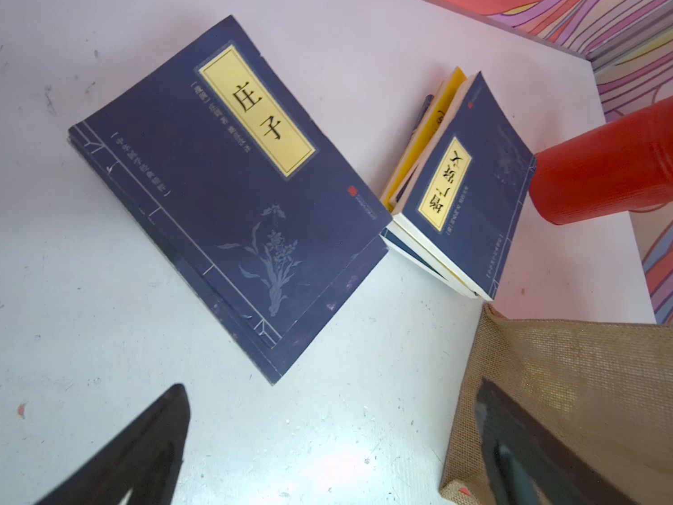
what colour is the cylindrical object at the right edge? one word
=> Red
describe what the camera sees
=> Dark-covered Chinese books lie on a pale tabletop beside a red cylindrical object and a piece of coarse woven brown fabric, with two dark gripper fingers at the bottom edge.
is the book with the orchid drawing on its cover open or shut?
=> It is shut, lying flat with its front cover facing up.
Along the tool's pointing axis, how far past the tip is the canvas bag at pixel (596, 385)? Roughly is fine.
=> 103 mm.
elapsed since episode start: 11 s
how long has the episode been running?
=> 11 seconds
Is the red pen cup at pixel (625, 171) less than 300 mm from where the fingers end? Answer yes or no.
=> No.
